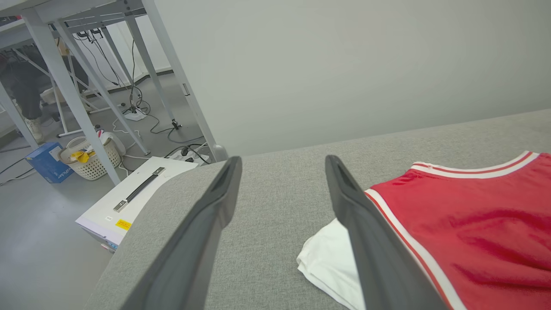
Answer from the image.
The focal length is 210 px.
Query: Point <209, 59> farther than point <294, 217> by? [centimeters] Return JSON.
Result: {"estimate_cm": 23.4}
